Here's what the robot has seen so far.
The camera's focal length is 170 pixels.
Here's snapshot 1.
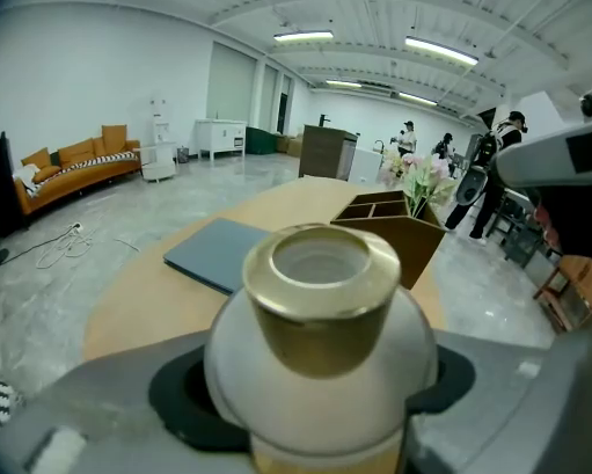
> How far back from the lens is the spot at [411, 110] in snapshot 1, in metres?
3.57 meters
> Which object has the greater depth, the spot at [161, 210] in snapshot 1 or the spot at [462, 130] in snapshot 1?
the spot at [462, 130] in snapshot 1
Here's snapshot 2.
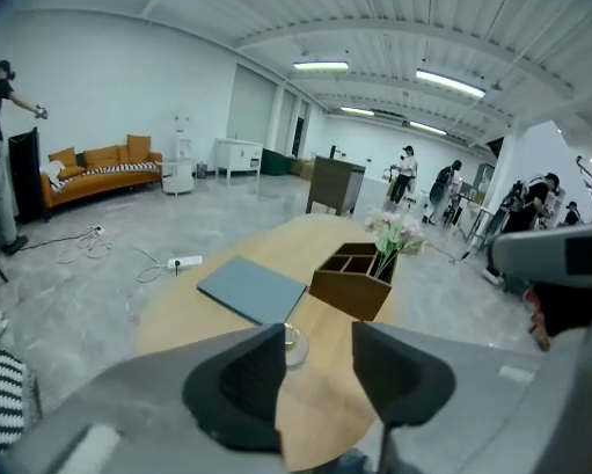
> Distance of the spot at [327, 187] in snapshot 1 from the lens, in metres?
0.71 meters
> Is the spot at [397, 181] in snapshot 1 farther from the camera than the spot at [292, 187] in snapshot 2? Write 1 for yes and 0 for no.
0
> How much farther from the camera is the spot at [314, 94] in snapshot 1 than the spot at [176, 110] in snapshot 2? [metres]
2.11 meters
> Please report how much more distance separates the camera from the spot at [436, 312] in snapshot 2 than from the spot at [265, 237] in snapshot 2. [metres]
0.35 meters
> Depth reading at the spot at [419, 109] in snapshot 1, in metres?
3.46 meters
